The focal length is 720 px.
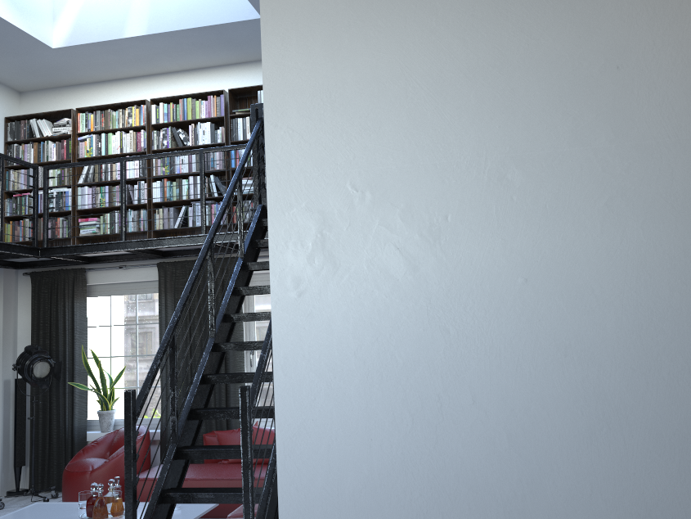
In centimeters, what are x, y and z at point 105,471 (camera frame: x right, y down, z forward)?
(-224, 197, 683)

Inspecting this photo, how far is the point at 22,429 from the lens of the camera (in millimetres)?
7872

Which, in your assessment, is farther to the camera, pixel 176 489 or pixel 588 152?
pixel 176 489

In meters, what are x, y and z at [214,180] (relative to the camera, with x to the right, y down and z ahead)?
(-1.37, -0.83, 7.56)

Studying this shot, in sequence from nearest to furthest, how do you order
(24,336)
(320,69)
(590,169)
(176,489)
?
(590,169) < (320,69) < (176,489) < (24,336)

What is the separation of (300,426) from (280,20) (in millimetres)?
1592

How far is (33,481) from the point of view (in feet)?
23.8

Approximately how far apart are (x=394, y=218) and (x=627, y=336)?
91 centimetres

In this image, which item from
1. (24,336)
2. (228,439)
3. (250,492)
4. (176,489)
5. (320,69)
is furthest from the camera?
(24,336)

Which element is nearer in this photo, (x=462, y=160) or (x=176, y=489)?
(x=462, y=160)

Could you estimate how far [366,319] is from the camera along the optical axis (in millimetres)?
2703

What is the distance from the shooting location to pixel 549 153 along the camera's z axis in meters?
2.61

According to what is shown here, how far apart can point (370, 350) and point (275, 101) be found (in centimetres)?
104

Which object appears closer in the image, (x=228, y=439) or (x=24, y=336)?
(x=228, y=439)

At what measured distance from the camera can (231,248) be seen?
7.35m

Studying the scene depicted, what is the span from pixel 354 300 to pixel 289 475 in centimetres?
69

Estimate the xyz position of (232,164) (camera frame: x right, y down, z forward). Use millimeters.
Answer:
(-1180, -988, 7524)

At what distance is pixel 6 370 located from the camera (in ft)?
26.2

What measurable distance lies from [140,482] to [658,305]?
17.6 feet

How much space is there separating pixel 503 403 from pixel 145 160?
6.05 metres

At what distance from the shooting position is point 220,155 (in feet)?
24.8

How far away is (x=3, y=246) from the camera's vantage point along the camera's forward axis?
6.65 m

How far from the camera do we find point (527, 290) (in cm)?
259
